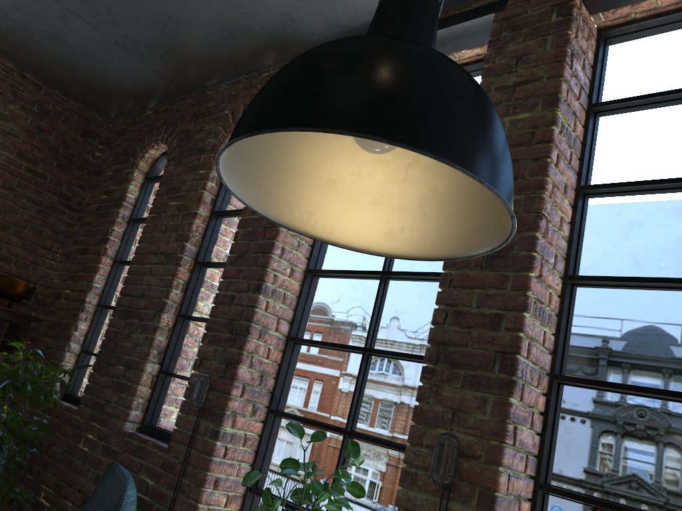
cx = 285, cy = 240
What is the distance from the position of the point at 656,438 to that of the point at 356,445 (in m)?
0.98

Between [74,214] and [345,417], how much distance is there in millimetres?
2925

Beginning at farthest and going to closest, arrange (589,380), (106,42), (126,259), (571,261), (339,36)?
(126,259) > (106,42) > (339,36) > (571,261) > (589,380)

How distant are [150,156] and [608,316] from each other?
3072mm

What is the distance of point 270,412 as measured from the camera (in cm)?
267

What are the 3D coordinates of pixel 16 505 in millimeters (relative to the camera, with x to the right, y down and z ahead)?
(-1533, 1520, 3363)

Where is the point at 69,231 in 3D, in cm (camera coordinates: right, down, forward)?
(-163, -7, 444)

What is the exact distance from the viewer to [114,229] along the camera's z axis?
3965 millimetres

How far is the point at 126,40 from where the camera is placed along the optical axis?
3.52 m

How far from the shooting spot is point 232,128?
3394mm

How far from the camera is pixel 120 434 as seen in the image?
2.97m

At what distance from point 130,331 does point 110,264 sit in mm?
798

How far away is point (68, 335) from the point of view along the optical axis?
3761 millimetres

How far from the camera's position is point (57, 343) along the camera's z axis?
3814 mm

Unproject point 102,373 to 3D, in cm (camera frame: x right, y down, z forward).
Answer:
(-103, 75, 330)

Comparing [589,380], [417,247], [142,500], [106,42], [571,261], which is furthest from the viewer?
[106,42]

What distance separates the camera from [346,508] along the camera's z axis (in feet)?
6.77

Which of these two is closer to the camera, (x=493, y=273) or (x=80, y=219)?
(x=493, y=273)

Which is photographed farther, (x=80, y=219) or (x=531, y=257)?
(x=80, y=219)

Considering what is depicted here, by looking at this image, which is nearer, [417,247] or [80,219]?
[417,247]

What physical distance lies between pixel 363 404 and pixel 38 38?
10.1 feet

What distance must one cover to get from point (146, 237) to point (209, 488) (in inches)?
64.2

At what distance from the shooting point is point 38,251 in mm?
4277
